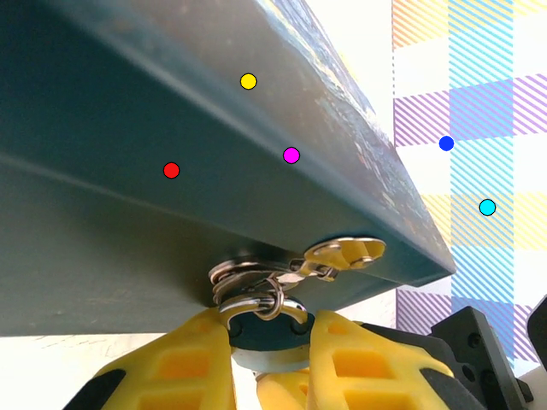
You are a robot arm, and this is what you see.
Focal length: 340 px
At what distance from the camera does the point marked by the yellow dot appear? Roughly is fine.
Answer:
5 centimetres
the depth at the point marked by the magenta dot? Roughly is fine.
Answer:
5 centimetres
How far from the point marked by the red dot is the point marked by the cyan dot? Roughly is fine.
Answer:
61 centimetres
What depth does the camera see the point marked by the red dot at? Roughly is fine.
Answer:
4 centimetres
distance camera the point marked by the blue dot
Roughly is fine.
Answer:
57 centimetres
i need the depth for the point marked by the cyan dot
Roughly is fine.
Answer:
54 centimetres
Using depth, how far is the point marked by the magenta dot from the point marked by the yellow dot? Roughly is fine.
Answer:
1 centimetre
